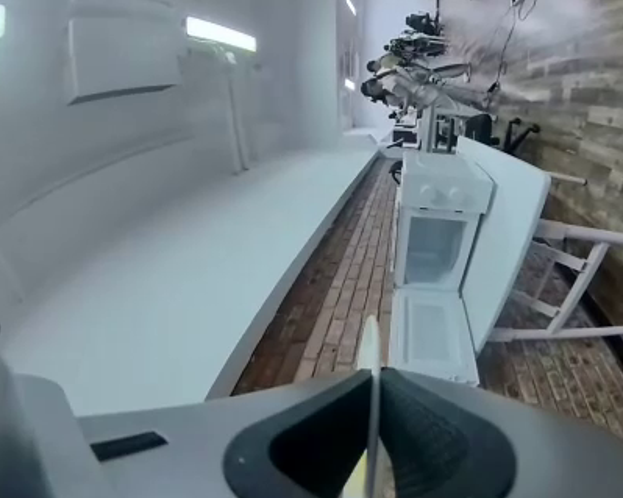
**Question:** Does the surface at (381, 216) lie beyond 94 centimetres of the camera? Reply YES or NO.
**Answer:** YES

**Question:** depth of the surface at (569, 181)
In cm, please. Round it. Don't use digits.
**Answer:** eighty-one centimetres

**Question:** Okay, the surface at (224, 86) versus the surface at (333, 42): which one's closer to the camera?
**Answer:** the surface at (224, 86)

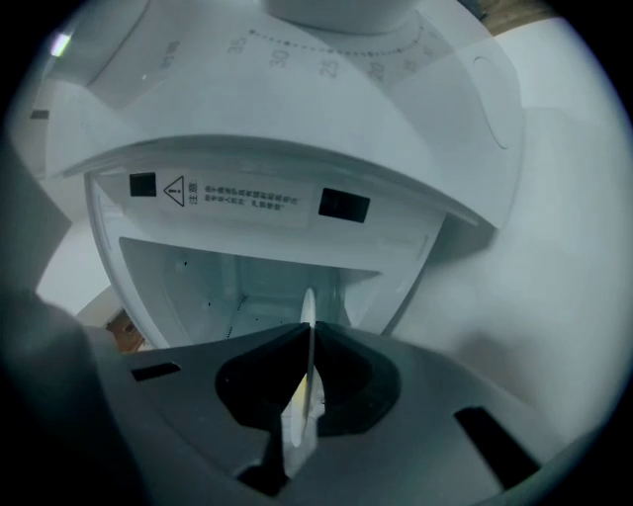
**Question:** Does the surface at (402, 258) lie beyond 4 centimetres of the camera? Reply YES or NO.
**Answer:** YES

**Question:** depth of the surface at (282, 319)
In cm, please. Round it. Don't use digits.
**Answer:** thirty-seven centimetres

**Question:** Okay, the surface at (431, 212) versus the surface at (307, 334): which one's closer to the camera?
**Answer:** the surface at (431, 212)

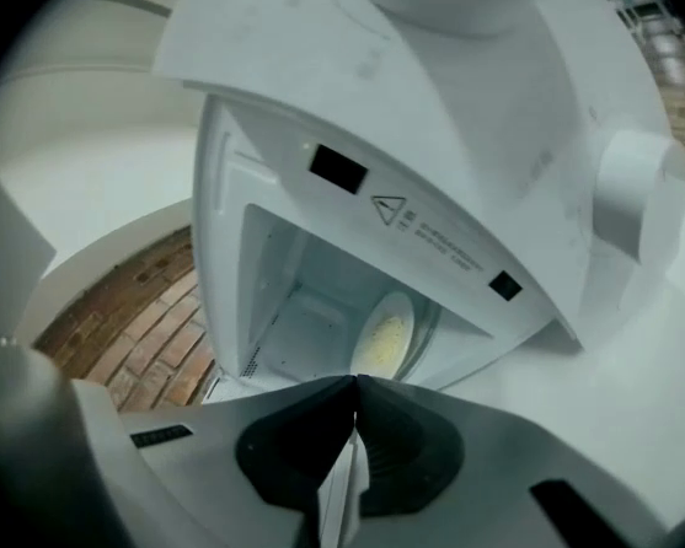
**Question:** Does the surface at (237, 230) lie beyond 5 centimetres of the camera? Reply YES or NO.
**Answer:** YES

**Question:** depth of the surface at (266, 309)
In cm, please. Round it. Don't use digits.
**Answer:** thirty-two centimetres

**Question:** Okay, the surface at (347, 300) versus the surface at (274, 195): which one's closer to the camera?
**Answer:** the surface at (274, 195)

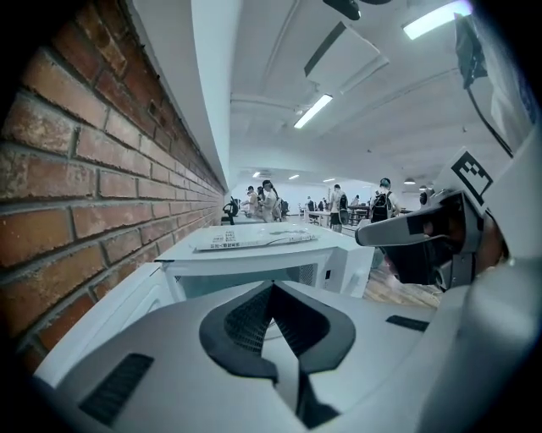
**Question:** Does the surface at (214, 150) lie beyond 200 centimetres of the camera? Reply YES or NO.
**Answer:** NO

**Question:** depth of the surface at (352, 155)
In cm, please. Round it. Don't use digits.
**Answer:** three hundred fifty centimetres

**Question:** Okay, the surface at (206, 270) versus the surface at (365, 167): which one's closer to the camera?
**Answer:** the surface at (206, 270)

